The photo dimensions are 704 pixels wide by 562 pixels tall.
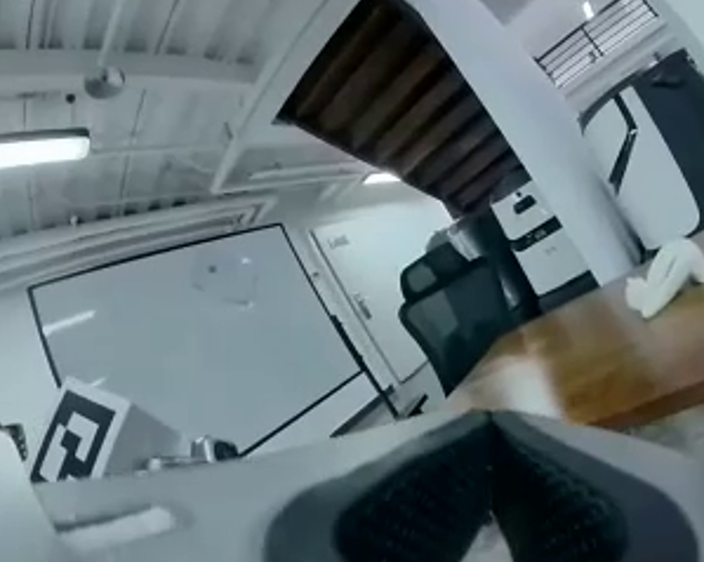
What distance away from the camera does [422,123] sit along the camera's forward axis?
8.820 feet

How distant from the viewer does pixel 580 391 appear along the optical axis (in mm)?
422

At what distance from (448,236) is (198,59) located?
2117 millimetres

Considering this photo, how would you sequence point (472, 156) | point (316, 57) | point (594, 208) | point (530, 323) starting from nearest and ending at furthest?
point (530, 323) < point (594, 208) < point (316, 57) < point (472, 156)

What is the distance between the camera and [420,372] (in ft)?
13.183

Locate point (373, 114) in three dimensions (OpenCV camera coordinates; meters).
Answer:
(0.106, -1.322, 2.717)

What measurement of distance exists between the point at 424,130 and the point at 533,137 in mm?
1558

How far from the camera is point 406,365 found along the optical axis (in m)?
4.036

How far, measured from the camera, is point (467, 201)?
344.7cm

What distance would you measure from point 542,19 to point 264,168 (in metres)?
6.392

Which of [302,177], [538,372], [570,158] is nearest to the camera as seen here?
[538,372]

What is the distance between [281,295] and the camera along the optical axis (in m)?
1.768

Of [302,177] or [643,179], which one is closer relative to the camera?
[643,179]

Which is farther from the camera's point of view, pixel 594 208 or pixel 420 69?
pixel 420 69

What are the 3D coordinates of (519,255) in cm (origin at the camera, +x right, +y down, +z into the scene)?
(109.9, -16.0, 219.7)

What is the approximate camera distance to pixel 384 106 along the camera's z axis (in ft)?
8.572

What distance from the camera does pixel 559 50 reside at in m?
5.203

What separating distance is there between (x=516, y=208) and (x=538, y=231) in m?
0.213

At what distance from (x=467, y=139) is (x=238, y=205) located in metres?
2.130

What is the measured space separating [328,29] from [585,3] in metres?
6.428

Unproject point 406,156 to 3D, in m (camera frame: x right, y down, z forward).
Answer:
(0.438, -1.111, 3.070)

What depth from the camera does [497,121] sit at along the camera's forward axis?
1.442 meters

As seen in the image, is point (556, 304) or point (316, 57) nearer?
point (556, 304)
